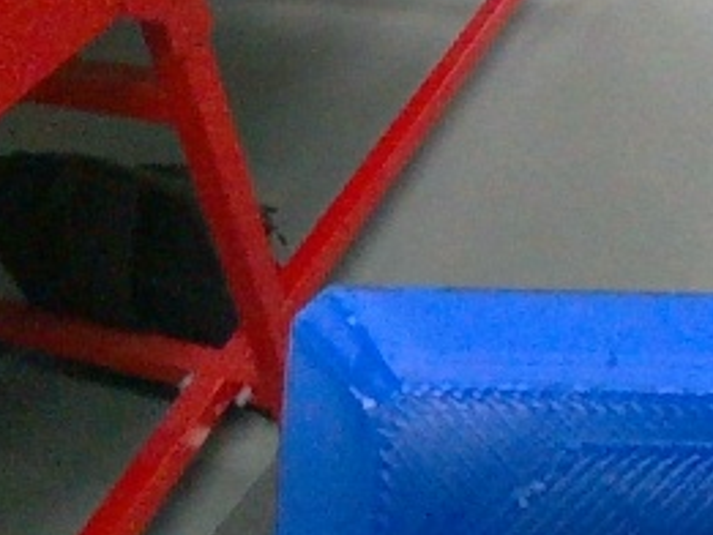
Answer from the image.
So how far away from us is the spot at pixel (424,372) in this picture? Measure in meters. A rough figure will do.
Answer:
0.07 m
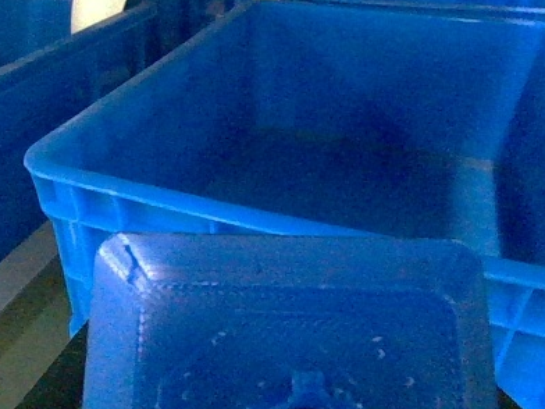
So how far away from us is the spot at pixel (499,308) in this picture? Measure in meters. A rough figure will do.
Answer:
0.25 m
